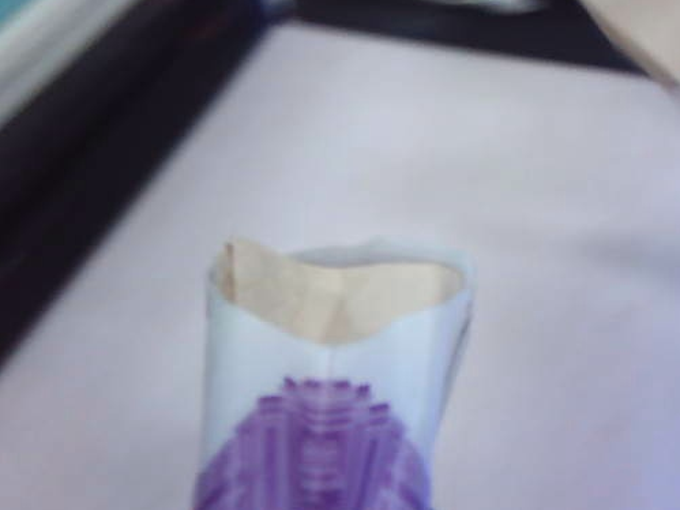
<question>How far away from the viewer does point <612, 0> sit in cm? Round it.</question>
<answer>The distance from the camera to point <612, 0> is 17 centimeters.</answer>
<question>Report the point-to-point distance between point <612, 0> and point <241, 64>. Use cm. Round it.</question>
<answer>The direct distance between point <612, 0> and point <241, 64> works out to 22 centimeters.</answer>
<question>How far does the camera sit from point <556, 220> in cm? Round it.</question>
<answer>Point <556, 220> has a depth from the camera of 25 centimeters.</answer>
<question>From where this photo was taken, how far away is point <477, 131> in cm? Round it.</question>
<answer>The camera's distance to point <477, 131> comes out to 29 centimeters.</answer>
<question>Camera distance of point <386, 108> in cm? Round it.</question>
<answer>By my estimate, point <386, 108> is 31 centimeters from the camera.</answer>
